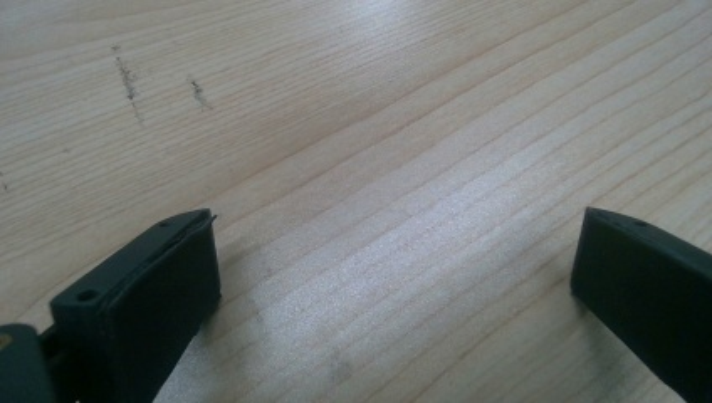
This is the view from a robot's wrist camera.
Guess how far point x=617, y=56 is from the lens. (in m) Roughly 0.134 meters from the viewpoint.
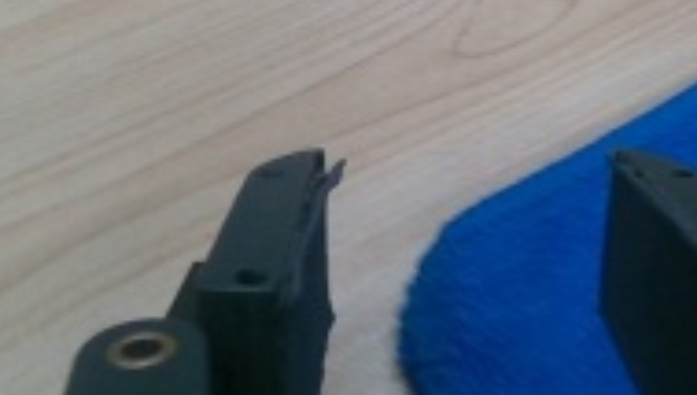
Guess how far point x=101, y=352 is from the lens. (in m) Roughly 0.071 meters from the viewpoint.
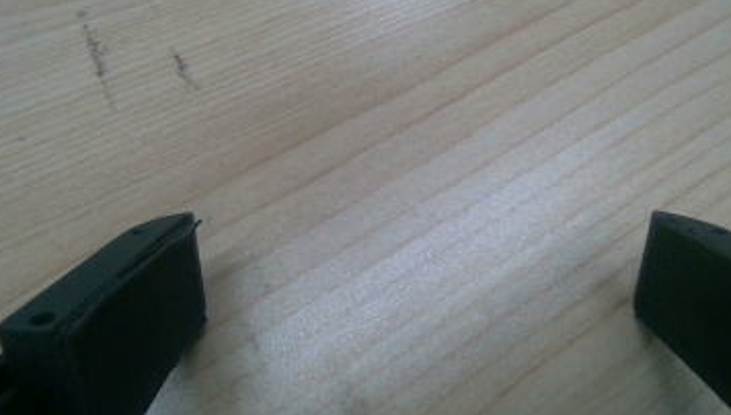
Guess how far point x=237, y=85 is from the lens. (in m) Roughly 0.125 meters from the viewpoint.
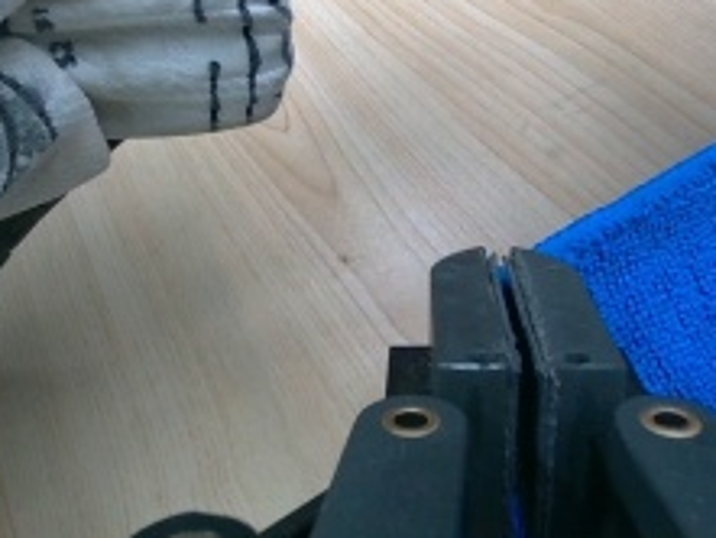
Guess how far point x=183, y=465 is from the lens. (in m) Roughly 0.188 meters from the viewpoint.
